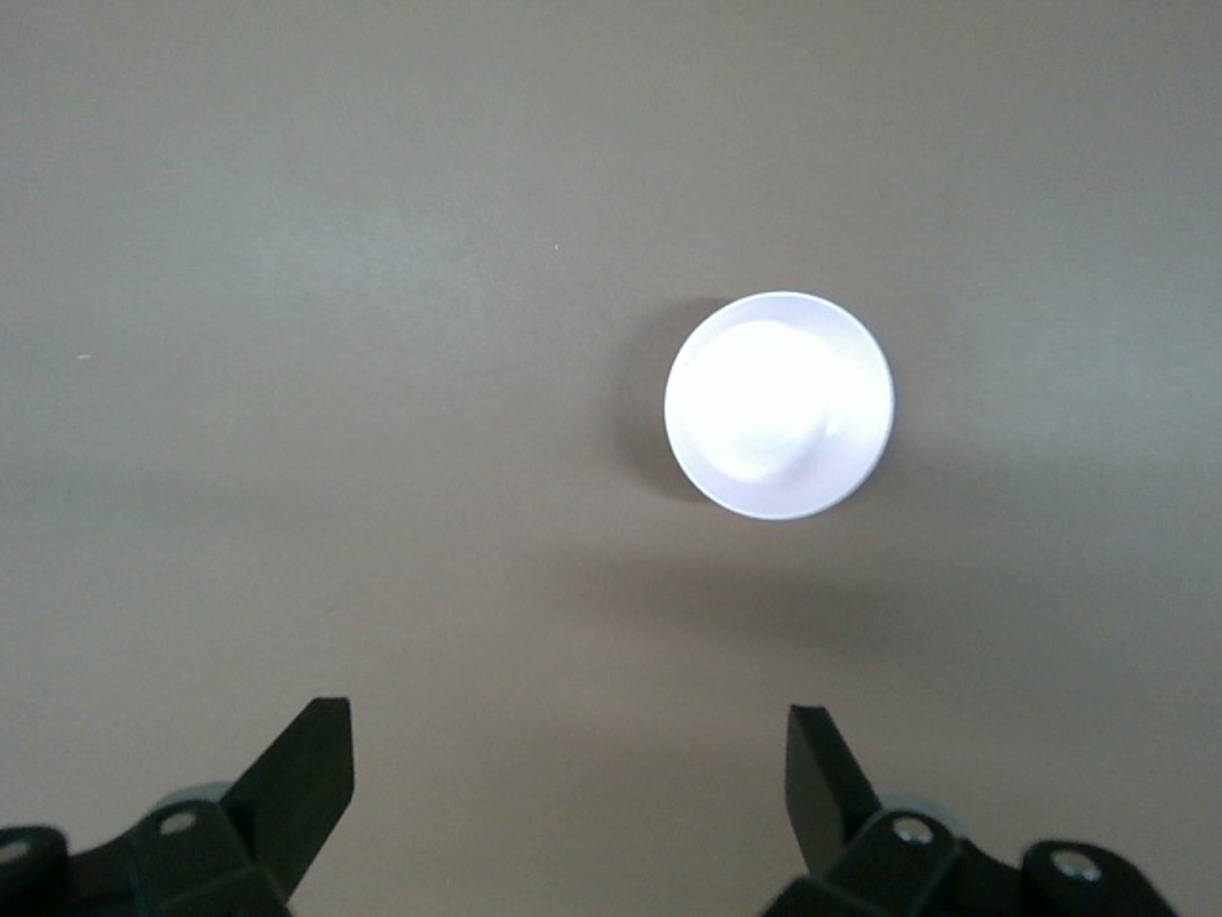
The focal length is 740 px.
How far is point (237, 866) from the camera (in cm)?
9.7
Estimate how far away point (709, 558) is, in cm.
44.8
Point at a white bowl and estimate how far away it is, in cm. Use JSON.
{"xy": [778, 386], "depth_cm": 42.5}
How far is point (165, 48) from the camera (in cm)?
41.2
